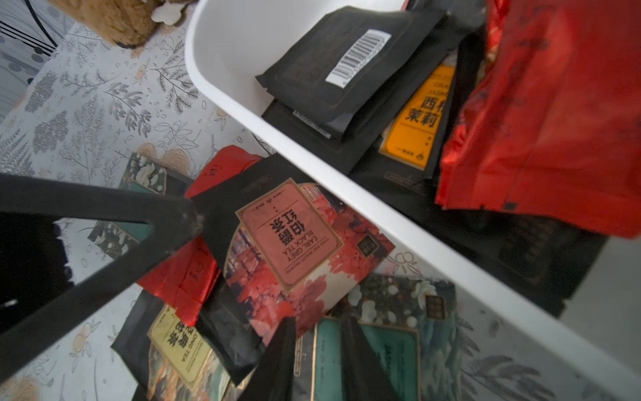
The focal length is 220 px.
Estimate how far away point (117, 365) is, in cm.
15.6
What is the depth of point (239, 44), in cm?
13.7
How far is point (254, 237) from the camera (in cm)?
11.8
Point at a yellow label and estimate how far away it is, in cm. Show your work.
Position in the image: (408, 142)
Endpoints: (401, 161), (439, 65)
Size in the image = √((439 - 401)² + (161 - 65)²) = 103 px
Physical size ≈ 4.6 cm
Distance from the camera = focal length × physical size / size in the image = 220 × 4.6 / 103 = 9.8 cm
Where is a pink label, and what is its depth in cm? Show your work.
Position in the image: (297, 240)
Endpoints: (265, 195), (314, 268)
Size in the image = √((314 - 265)² + (268 - 195)²) = 88 px
Physical size ≈ 4.8 cm
Distance from the camera = focal length × physical size / size in the image = 220 × 4.8 / 88 = 12.0 cm
